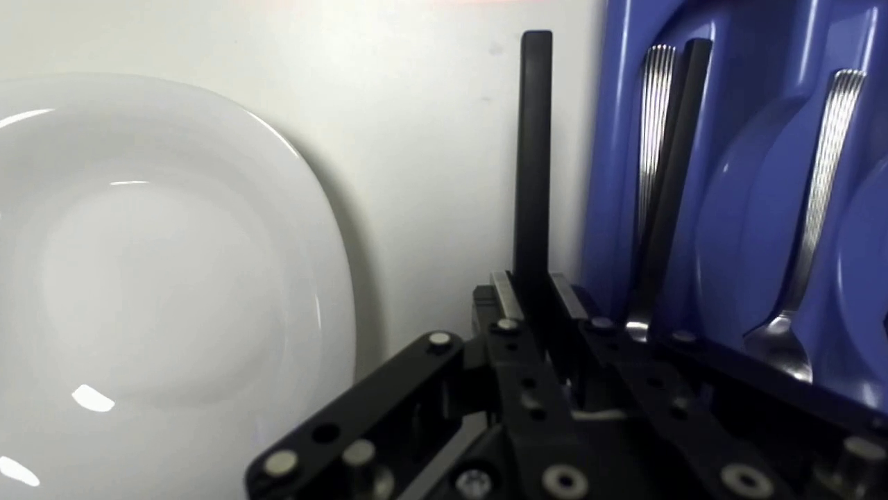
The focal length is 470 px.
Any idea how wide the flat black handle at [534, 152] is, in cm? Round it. 1 centimeter
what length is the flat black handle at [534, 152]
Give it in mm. 90 millimeters
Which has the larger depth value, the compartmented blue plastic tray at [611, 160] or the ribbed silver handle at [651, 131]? the ribbed silver handle
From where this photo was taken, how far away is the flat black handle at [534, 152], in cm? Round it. 17 centimeters
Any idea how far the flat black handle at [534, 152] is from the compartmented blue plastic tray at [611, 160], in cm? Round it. 4 centimeters
